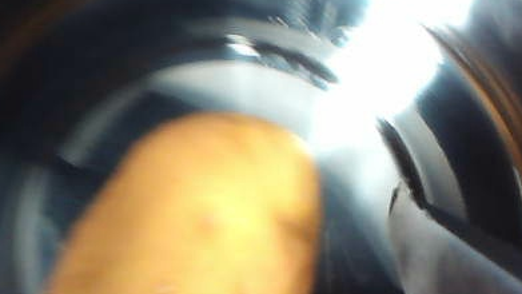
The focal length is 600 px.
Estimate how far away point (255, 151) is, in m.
0.141
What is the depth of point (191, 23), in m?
0.193
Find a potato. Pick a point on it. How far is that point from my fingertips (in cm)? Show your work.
Where the fingertips would meet: at (181, 204), depth ≈ 13.4 cm
Potato: at (183, 262), depth ≈ 12.8 cm
Forward = object depth - fingertip depth = 12.8 - 13.4 = -0.6 cm
Right of the fingertips ≈ 0.1 cm
Down from the fingertips ≈ 1.1 cm
Total distance = √(forward² + right² + down²) = √((-0.6)² + 0.1² + 1.1²) = 1.3 cm
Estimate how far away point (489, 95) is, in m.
0.159
